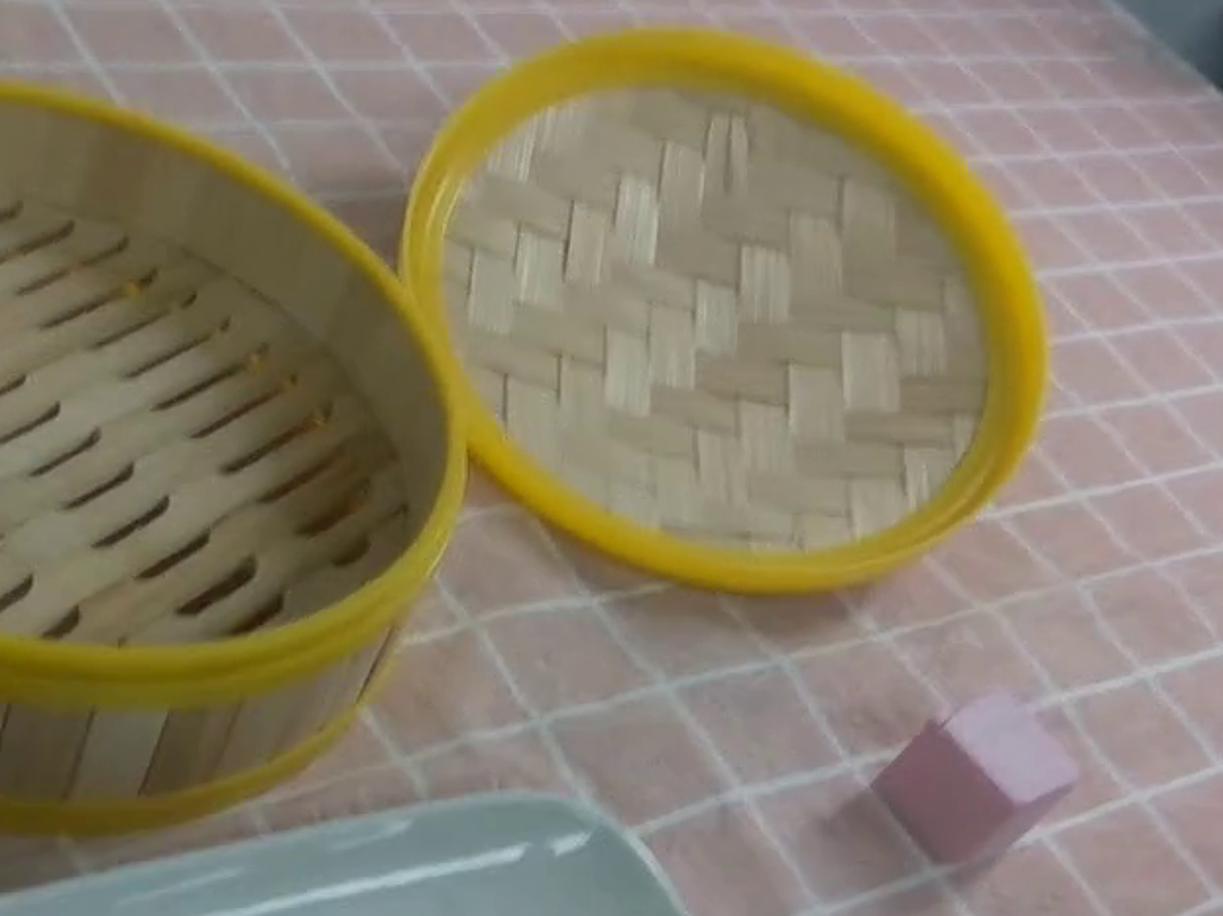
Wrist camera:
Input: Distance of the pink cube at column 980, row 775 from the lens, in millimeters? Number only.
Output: 504
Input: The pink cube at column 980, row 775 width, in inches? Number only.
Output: 1.9
